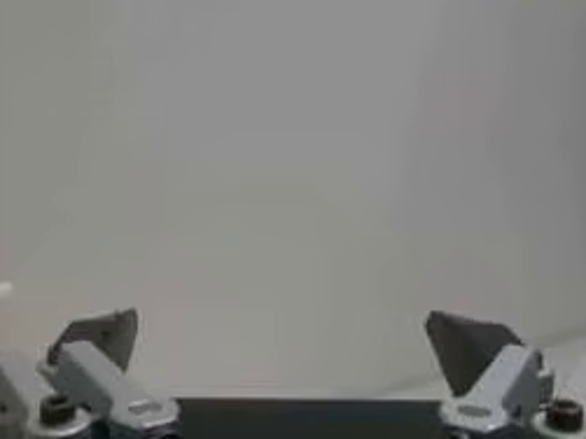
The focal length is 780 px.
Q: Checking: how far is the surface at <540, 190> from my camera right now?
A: Depth: 69.8 centimeters.
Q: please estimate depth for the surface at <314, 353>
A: The surface at <314, 353> sits about 69.6 centimeters away.
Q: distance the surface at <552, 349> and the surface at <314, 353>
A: It's about 20.7 centimeters.
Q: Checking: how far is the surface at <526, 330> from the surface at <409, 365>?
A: That's roughly 10.7 centimeters.
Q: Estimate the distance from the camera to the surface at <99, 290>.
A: Depth: 68.6 centimeters.
